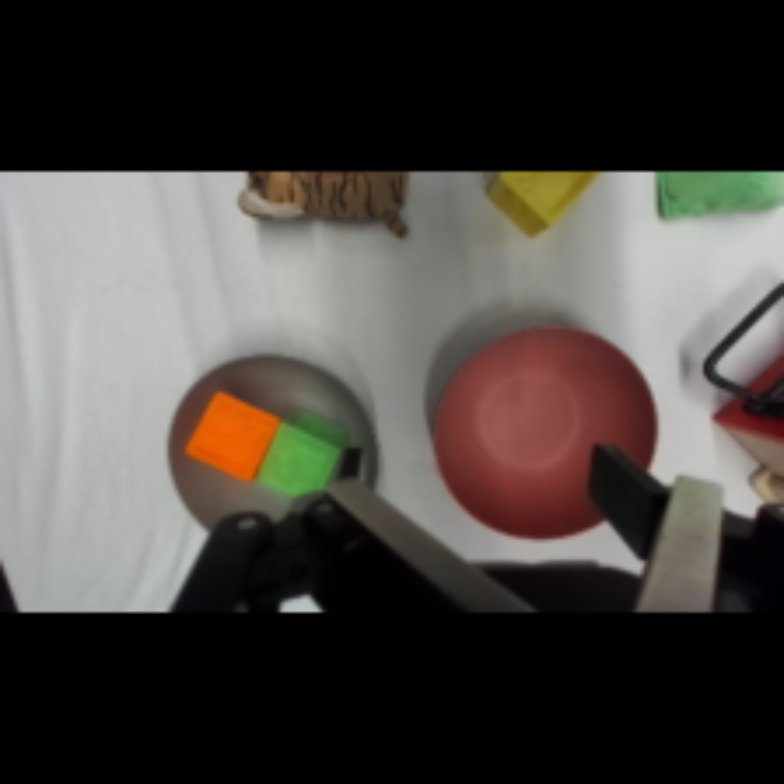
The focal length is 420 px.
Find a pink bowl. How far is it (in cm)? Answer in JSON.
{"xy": [544, 425], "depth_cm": 39.2}
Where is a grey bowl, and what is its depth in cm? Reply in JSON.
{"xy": [271, 383], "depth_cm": 38.9}
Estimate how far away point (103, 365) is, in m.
0.40
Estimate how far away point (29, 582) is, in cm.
44.9
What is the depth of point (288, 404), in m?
0.40
